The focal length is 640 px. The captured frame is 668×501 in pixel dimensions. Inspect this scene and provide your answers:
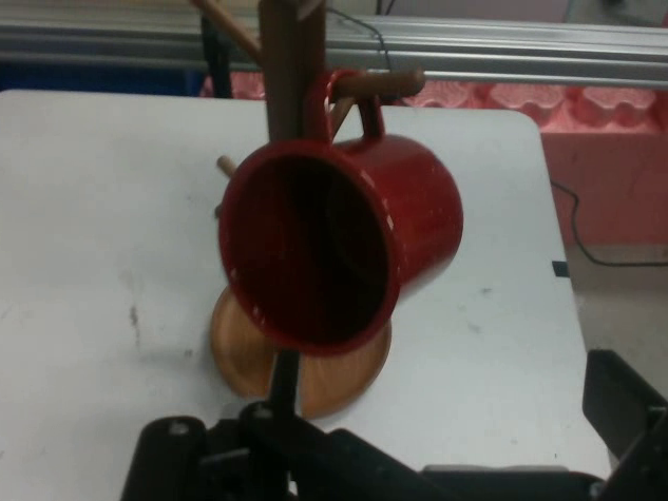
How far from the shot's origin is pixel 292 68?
29.7 centimetres

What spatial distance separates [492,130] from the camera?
0.701 metres

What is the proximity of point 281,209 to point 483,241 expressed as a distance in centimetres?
32.0

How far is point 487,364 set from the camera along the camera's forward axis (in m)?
0.537

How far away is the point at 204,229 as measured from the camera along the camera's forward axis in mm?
616

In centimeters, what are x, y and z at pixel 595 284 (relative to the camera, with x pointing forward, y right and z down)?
(130.8, 53.2, 6.9)

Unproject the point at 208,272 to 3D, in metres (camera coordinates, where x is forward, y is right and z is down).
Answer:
(0.586, -0.115, 0.020)

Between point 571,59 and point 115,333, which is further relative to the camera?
point 571,59

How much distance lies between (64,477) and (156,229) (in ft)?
0.773

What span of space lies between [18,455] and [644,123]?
1039mm

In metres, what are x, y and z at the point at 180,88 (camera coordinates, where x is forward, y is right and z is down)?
(1.048, -0.250, -0.266)

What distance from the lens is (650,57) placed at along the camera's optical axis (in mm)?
890

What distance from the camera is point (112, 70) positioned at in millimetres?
971

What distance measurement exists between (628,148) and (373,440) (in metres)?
0.847

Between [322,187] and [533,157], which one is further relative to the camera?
[533,157]

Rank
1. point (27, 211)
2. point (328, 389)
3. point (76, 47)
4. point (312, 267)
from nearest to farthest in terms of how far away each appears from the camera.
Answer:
point (312, 267) → point (328, 389) → point (27, 211) → point (76, 47)

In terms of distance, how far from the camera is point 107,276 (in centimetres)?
58.0

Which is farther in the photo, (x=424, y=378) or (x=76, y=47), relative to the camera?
(x=76, y=47)

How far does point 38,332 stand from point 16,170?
199 millimetres

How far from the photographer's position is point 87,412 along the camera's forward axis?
0.505 m

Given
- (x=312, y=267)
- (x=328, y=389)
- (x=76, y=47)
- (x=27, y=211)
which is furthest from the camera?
(x=76, y=47)

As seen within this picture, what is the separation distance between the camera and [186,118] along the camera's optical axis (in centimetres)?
70.7

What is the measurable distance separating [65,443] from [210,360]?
0.123m
